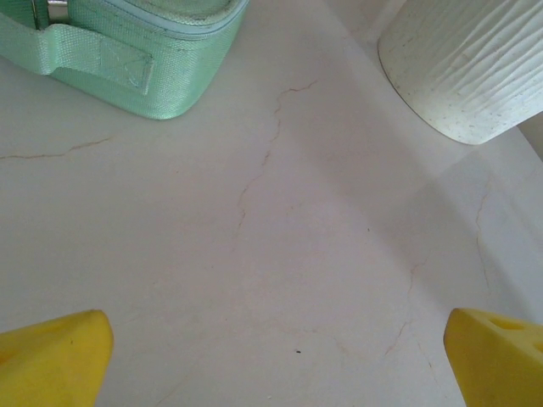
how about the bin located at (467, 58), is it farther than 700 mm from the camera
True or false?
false
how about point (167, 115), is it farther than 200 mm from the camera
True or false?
true
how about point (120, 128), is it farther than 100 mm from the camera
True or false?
true
